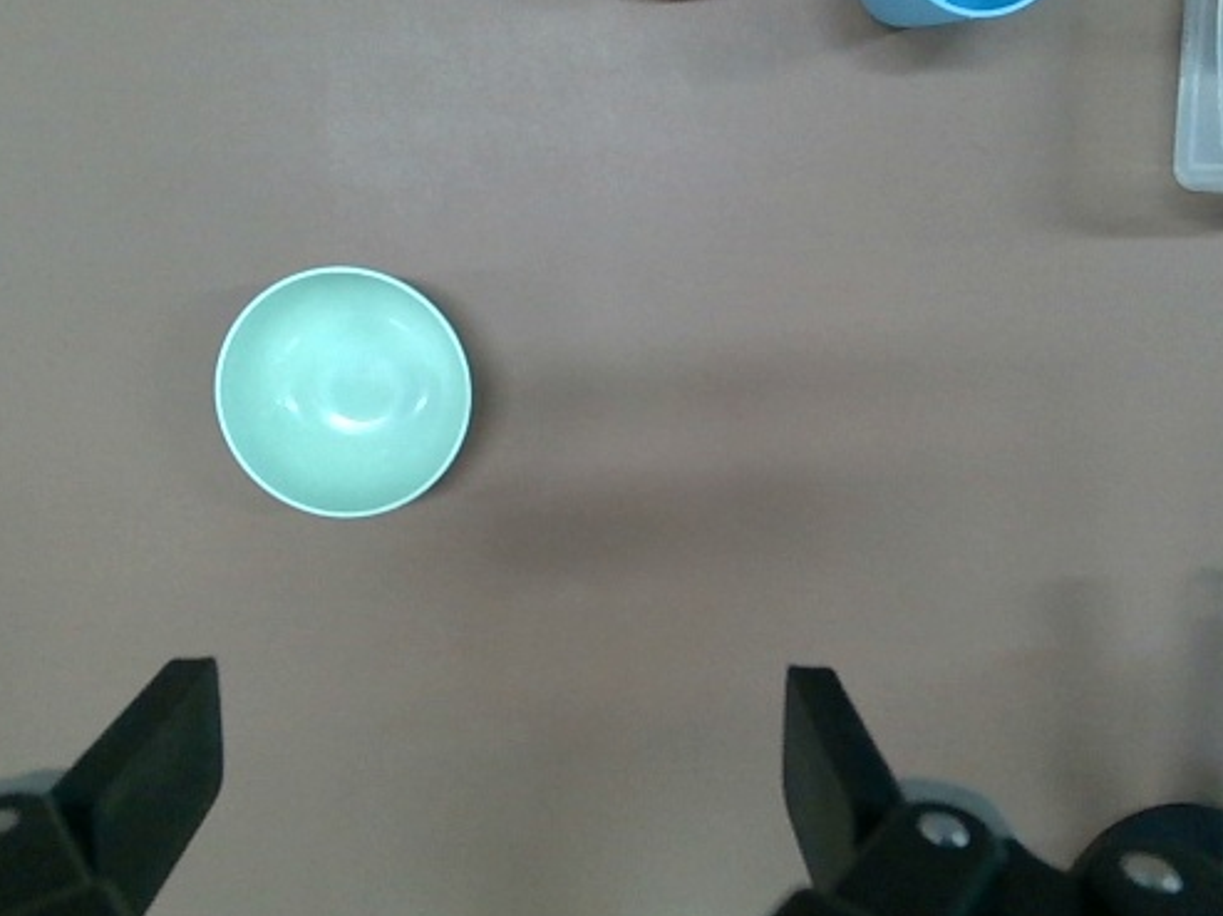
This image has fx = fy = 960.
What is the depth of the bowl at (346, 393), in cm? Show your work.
Real span ≈ 13.5 cm
Opposite edges: (217, 392), (470, 392)
Apparent span = 470 − 217 = 253 px
Distance = focal length × real span / apparent span = 960 × 13.5 / 253 = 51.2 cm
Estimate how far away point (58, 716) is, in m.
0.585
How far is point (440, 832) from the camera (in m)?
0.596
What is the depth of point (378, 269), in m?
0.552
